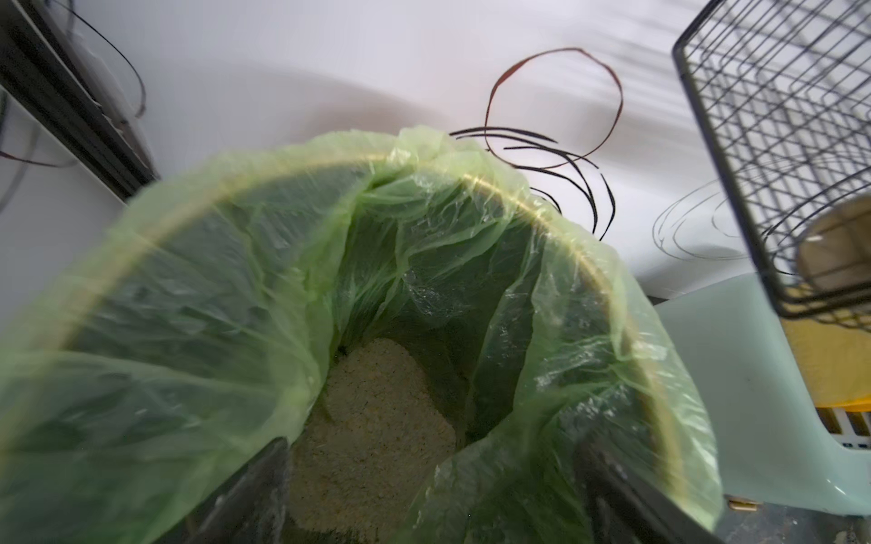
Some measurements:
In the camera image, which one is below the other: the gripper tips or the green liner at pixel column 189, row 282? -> The gripper tips.
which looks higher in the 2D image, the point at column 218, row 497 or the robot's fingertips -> The robot's fingertips.
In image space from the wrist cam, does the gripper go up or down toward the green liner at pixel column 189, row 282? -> Up.
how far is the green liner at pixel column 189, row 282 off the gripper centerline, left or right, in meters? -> 0.088 meters left.
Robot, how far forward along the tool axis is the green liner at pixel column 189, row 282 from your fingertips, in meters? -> 0.034 meters.
